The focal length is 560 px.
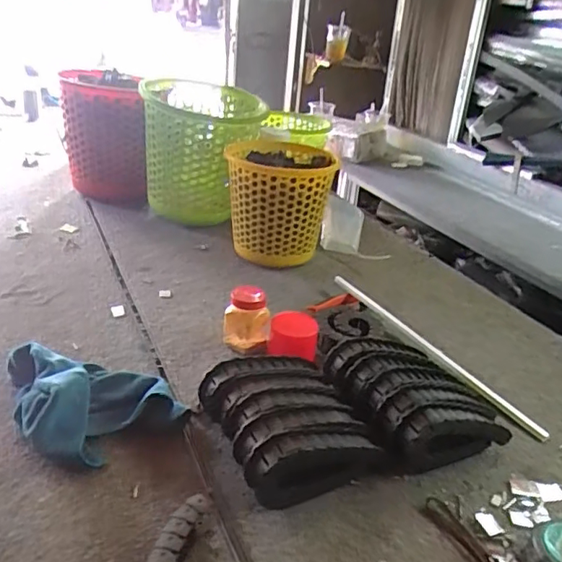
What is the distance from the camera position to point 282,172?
34.48 inches

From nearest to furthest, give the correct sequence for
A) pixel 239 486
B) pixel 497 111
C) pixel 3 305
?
pixel 239 486, pixel 3 305, pixel 497 111

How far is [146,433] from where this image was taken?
59.4 cm

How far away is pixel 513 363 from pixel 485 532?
33.2cm

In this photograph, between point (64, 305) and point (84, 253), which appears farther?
point (84, 253)

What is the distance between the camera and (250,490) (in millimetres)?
532

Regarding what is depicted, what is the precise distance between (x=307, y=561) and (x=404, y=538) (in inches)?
3.77

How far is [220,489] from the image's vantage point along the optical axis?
542 mm

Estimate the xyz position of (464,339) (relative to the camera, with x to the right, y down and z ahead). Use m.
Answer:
(0.279, 0.088, 0.848)

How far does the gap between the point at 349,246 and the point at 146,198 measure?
1.410ft

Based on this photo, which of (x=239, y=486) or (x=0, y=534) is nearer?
(x=0, y=534)

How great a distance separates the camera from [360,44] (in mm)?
2392

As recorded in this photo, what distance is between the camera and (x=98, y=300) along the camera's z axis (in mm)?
844

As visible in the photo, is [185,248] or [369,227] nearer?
[185,248]

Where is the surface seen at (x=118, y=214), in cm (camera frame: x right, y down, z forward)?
(-35.1, -14.5, 120.7)

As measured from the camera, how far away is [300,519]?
1.697 feet

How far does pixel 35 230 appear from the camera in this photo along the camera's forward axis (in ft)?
3.527

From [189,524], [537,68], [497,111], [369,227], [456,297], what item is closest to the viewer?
[189,524]

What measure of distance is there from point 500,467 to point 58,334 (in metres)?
0.581

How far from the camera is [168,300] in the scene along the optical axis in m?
0.853

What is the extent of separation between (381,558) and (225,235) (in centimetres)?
69.3

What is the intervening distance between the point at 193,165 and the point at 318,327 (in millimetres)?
475

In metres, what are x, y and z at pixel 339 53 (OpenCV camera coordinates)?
(0.249, -0.973, 2.387)
